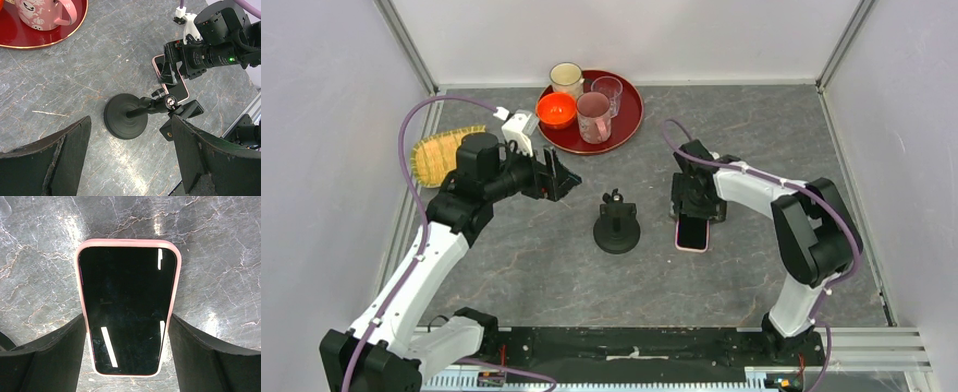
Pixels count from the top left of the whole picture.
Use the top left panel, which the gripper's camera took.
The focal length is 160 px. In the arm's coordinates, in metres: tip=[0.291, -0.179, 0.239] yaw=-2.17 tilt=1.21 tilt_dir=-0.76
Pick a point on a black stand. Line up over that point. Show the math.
Black stand: at (126, 119)
Spot straight below the gripper: (91, 135)
Offset right in the picture ≈ 0.077 m
Offset up in the picture ≈ 0.038 m
Picture right, in the arm's axes = (cos(yaw), sin(yaw)) = (cos(-2.17), sin(-2.17)) = (-0.564, -0.826)
Picture up, in the arm's axes = (-sin(yaw), cos(yaw)) = (0.826, -0.564)
Move = offset right × picture right + offset up × picture up = 0.077 × (-0.564, -0.826) + 0.038 × (0.826, -0.564) = (-0.012, -0.085) m
New position = tip + move = (0.291, -0.179) + (-0.012, -0.085) = (0.279, -0.264) m
Length of the move = √((-0.012)² + (-0.085)²) = 0.086 m
Lined up to begin with (within 0.02 m)? 0.086 ≥ 0.02, so no
